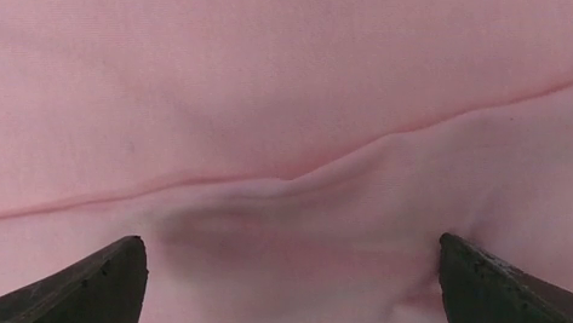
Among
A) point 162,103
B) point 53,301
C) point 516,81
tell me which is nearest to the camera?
point 53,301

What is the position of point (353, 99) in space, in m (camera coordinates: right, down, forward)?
(0.018, -0.017, 0.145)

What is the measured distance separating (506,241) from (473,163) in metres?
0.025

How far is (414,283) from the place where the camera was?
155mm

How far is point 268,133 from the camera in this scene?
0.152 m

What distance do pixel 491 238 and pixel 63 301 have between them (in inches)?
4.36

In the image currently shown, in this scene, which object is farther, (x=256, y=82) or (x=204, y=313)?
(x=204, y=313)

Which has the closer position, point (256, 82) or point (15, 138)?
point (256, 82)

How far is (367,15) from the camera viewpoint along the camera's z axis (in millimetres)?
139

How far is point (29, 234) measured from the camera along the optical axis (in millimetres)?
178

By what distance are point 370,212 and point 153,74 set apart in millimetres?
75

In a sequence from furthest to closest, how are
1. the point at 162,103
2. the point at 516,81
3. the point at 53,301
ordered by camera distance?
the point at 162,103 → the point at 516,81 → the point at 53,301

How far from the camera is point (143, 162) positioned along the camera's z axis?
0.163m

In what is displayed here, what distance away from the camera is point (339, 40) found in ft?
0.465

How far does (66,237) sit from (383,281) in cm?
10.4

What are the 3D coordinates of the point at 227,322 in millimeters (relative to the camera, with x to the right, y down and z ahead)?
(-19, 52, 171)

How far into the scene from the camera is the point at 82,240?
17.4 centimetres

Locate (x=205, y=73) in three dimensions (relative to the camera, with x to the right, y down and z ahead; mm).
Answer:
(-23, -25, 152)

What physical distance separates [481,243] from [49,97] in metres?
0.137

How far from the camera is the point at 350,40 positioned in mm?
141

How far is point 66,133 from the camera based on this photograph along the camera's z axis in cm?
16.6

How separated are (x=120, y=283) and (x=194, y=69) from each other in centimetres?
6.3

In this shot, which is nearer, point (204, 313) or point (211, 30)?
point (211, 30)
